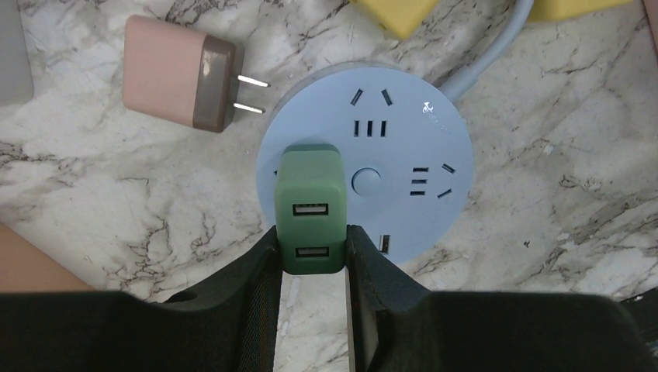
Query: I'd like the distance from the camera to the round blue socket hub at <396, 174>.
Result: 163 mm
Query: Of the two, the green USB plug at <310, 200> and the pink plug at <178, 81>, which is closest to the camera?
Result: the green USB plug
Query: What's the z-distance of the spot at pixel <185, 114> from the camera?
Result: 148 mm
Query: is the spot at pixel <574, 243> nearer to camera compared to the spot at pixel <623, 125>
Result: no
